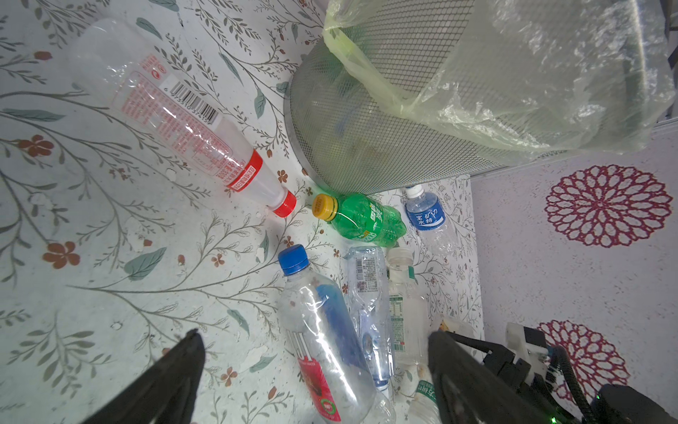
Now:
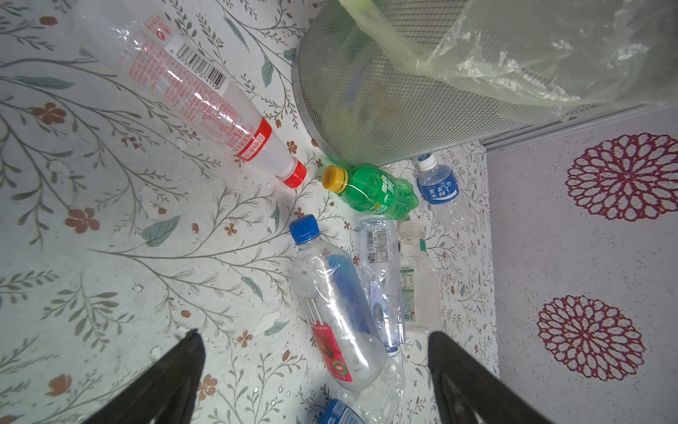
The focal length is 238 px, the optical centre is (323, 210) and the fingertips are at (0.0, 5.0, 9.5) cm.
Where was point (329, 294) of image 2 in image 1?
[318, 327]
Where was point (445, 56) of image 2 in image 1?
[427, 102]
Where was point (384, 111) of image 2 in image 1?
[371, 147]
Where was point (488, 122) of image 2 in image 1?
[469, 161]
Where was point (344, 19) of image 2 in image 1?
[334, 60]
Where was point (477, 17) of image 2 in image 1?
[455, 72]
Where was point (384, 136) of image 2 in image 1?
[372, 169]
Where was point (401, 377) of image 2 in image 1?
[391, 413]
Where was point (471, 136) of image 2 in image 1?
[454, 172]
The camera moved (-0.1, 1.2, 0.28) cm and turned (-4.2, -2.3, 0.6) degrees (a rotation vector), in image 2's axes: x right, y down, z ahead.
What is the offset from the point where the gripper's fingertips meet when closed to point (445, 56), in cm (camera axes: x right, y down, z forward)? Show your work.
In image 1: (427, 102)
Lens distortion: small, but non-square pixels can throw off triangulation
Depth ≈ 16.2 cm
Right of the camera ≈ 8.4 cm
Down from the camera ≈ -9.9 cm
From the fingertips = (right, down, depth) − fingertips = (8.4, -9.9, 16.2) − (0.0, 5.0, 9.5) = (8.4, -14.9, 6.7) cm
If I closed now, would that point be between the fingertips? no
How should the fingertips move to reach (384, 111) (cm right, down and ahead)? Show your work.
In image 1: (371, 147)
Lens distortion: small, but non-square pixels can throw off triangulation
Depth ≈ 23.9 cm
Right of the camera ≈ 6.2 cm
Down from the camera ≈ -9.4 cm
From the fingertips = (right, down, depth) − fingertips = (6.2, -9.4, 23.9) − (0.0, 5.0, 9.5) = (6.2, -14.4, 14.4) cm
If I closed now, would that point be between the fingertips? no
